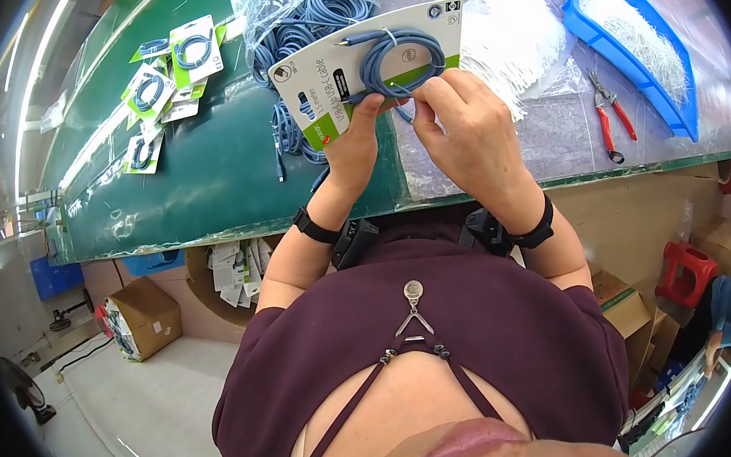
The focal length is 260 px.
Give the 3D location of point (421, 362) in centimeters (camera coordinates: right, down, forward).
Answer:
(4.3, 10.6, 18.2)

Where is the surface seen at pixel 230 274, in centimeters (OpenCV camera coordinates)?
(-54.3, 19.1, 94.1)

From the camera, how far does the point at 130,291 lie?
50.27 inches

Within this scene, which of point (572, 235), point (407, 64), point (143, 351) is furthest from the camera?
point (143, 351)

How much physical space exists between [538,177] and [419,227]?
20.9cm

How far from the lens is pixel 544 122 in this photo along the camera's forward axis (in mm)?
310

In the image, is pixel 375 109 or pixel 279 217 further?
pixel 279 217

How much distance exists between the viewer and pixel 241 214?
44.2 cm

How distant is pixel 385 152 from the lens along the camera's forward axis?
373 mm

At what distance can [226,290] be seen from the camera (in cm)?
95.3

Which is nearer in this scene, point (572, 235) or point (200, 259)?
point (572, 235)

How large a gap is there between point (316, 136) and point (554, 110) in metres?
0.368

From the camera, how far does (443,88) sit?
164 millimetres

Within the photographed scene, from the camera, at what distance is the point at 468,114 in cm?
16.0

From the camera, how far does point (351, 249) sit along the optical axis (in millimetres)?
333

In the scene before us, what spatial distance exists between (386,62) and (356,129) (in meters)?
0.070

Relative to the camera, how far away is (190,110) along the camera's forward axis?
38.6 centimetres

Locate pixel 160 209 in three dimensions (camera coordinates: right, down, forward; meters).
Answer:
(-0.494, -0.038, 0.483)

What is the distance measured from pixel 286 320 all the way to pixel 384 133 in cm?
28.5

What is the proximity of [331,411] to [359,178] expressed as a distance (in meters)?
0.219

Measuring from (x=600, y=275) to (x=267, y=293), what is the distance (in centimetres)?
147.4

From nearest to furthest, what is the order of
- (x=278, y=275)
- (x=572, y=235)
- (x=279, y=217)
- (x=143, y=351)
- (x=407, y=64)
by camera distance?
1. (x=407, y=64)
2. (x=572, y=235)
3. (x=278, y=275)
4. (x=279, y=217)
5. (x=143, y=351)
